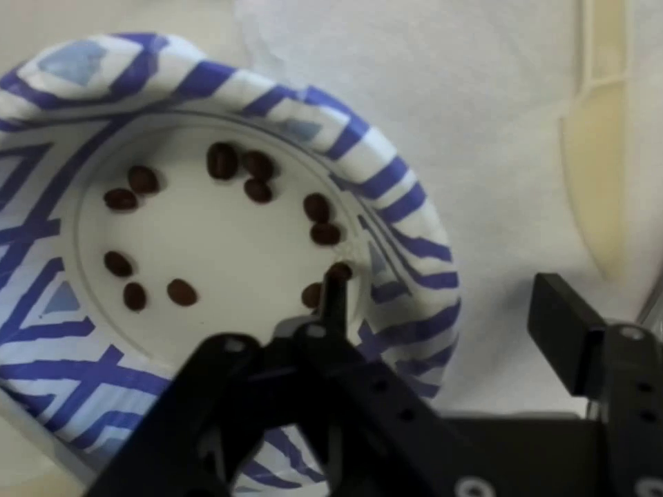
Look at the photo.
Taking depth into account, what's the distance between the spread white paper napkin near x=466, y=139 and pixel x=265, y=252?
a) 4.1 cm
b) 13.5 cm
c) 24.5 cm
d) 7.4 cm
d) 7.4 cm
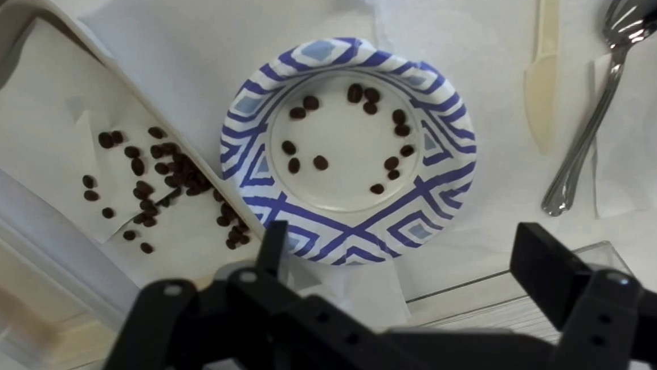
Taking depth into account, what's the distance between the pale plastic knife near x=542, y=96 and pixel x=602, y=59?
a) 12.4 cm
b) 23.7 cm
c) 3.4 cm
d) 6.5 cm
c) 3.4 cm
